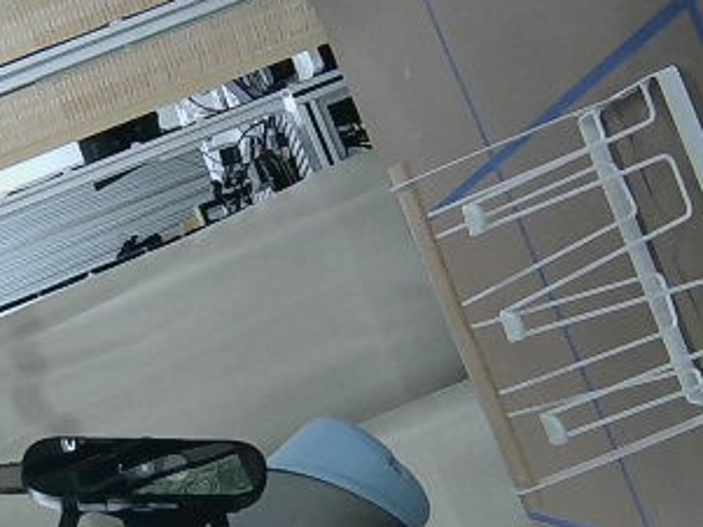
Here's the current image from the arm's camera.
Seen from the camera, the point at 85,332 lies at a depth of 68.5 inches.
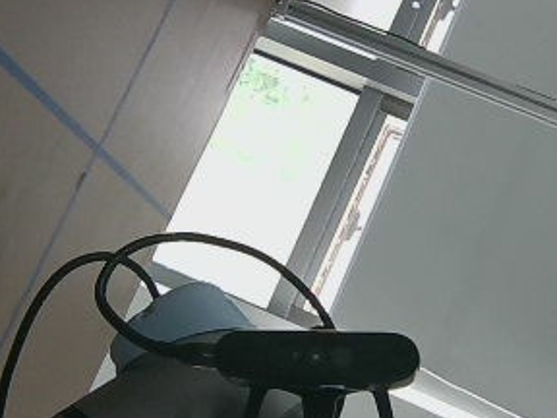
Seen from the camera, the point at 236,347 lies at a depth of 14.8 inches.
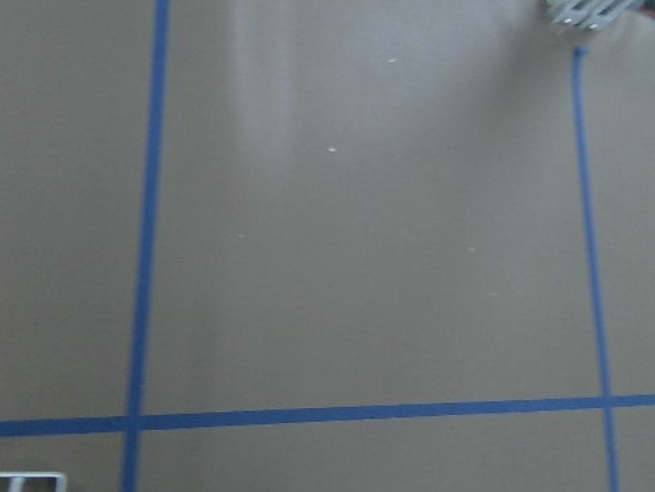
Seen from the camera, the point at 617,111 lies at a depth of 25.9 inches.
